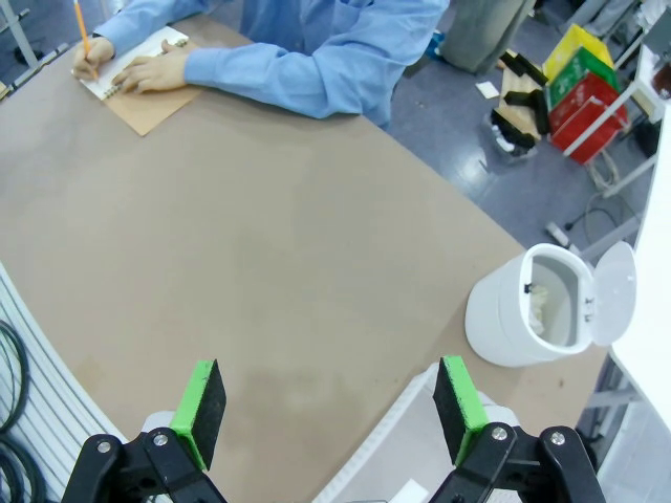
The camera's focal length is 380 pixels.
From the lens, the point at column 14, row 284 is about 16.8 inches away.
The distance from the camera to the point at column 473, row 163 is 69.0 inches.
The floor at column 461, row 116 has a depth from the camera of 73.0 inches.
The distance from the floor at column 461, row 116 to the point at column 506, row 314 is 68.1 inches.
